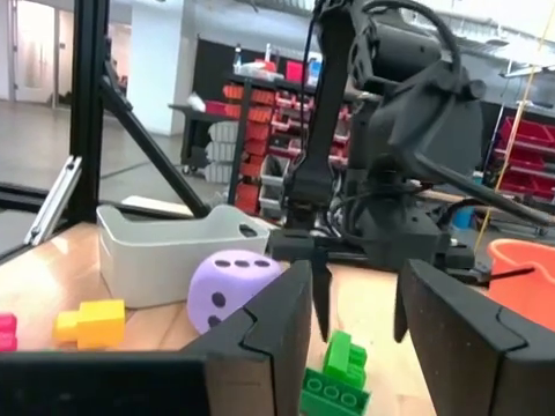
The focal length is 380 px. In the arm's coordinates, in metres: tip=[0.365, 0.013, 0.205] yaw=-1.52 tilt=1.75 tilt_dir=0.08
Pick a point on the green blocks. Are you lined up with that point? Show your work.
Green blocks: at (335, 370)
Going straight down, the gripper lands: below the picture
Error right in the picture ≈ 0.034 m
Error up in the picture ≈ 0.205 m
Picture right, in the arm's axes = (cos(yaw), sin(yaw)) = (cos(-1.52), sin(-1.52)) = (0.051, -0.999)
Picture up, in the arm's axes = (-sin(yaw), cos(yaw)) = (0.999, 0.051)
Move = error right × picture right + error up × picture up = 0.034 × (0.051, -0.999) + 0.205 × (0.999, 0.051) = (0.207, -0.024) m
New position = tip + move = (0.365, 0.013) + (0.207, -0.024) = (0.572, -0.011) m
Distance to move = √(0.207² + (-0.024)²) = 0.208 m
Lined up (within 0.02 m)? 0.208 ≥ 0.02, so no
